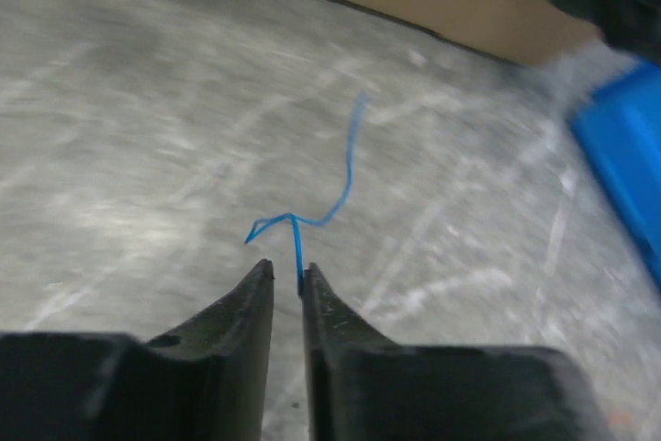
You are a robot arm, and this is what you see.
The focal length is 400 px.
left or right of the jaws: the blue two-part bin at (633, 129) Right.
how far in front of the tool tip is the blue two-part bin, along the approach 6.6 inches.
